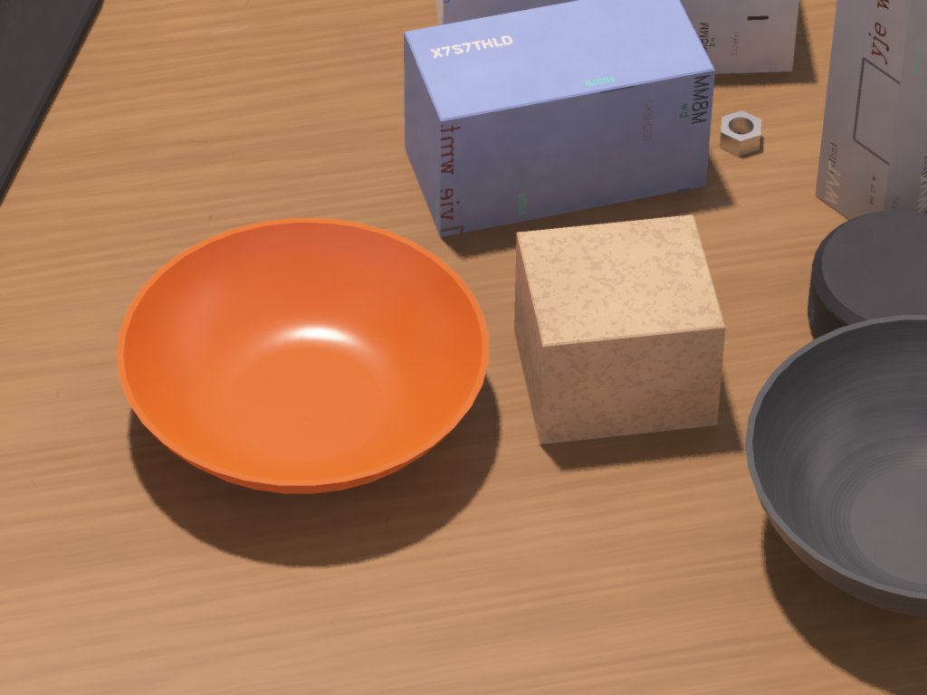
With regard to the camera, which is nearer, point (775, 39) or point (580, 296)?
point (580, 296)

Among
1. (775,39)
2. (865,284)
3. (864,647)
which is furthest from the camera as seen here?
(775,39)

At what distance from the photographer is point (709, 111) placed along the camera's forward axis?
1.602 meters

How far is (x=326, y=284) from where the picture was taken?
1565 millimetres

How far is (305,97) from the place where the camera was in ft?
5.514

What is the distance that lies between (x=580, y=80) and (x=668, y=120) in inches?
1.98

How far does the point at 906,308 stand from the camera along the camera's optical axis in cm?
153.2

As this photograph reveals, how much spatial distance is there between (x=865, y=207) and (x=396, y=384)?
24.4cm

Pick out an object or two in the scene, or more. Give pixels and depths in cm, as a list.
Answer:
- box [556, 110]: 157.4 cm
- nut [740, 126]: 166.1 cm

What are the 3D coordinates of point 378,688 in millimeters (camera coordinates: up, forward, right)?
(-142, 1425, -35)

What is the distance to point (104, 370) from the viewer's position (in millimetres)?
1551

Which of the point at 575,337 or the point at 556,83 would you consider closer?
the point at 575,337

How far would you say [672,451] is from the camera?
151.9 cm

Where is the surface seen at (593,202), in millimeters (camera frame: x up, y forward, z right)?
(69, 1623, 62)

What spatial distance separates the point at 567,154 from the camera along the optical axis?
1.596m

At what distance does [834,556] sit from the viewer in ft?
4.813

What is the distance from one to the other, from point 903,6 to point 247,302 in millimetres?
325

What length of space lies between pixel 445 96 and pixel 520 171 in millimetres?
55
